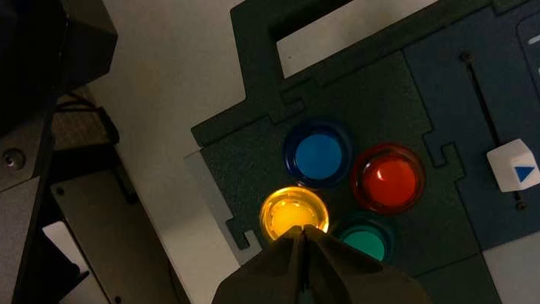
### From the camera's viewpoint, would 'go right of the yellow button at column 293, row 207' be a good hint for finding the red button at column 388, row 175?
yes

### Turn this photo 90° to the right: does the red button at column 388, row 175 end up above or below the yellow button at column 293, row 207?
below

